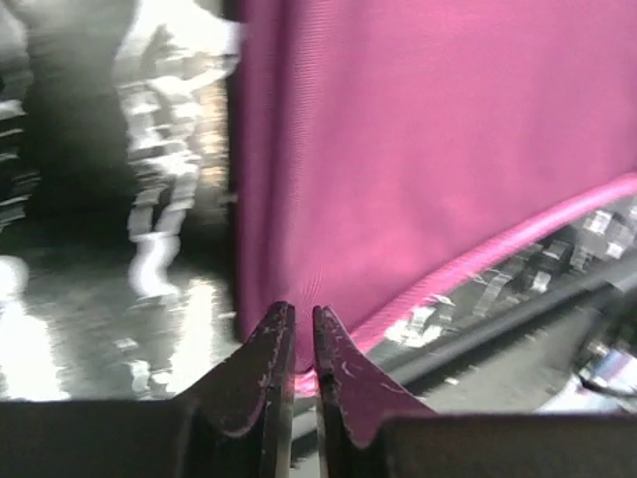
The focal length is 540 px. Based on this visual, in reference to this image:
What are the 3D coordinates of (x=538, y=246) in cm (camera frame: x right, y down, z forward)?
(11.5, 0.4, 28.2)

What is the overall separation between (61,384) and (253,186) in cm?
6.7

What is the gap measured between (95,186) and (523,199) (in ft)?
0.60

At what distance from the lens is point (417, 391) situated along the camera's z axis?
28.1 cm

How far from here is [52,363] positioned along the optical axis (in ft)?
0.41

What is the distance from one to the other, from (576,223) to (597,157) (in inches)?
2.04

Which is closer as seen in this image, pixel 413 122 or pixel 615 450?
pixel 615 450

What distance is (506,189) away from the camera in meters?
0.22

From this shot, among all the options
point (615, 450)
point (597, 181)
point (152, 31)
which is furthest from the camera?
point (597, 181)

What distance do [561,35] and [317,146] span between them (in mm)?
111

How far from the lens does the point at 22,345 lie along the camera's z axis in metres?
0.12

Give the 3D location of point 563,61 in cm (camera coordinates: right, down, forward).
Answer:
(9.1, -6.6, 20.1)

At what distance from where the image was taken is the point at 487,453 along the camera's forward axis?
0.03m

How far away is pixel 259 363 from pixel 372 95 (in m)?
0.08

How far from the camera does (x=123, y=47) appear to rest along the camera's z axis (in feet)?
0.33

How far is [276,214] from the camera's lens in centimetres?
14.2

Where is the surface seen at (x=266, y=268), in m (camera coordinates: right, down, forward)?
(-0.014, 0.008, 0.151)

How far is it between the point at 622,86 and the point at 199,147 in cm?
20.6

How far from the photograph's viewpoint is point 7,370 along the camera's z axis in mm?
118

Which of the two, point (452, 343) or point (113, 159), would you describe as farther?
point (452, 343)

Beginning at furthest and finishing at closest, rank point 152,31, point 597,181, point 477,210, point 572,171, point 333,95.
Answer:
point 597,181 > point 572,171 > point 477,210 > point 333,95 > point 152,31

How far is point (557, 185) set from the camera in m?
0.25
